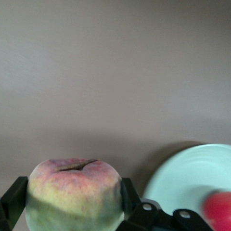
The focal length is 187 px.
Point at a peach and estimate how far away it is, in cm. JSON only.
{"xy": [74, 193], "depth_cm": 12.6}
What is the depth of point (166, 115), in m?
0.324
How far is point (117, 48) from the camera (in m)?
0.313
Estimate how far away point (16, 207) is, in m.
0.128
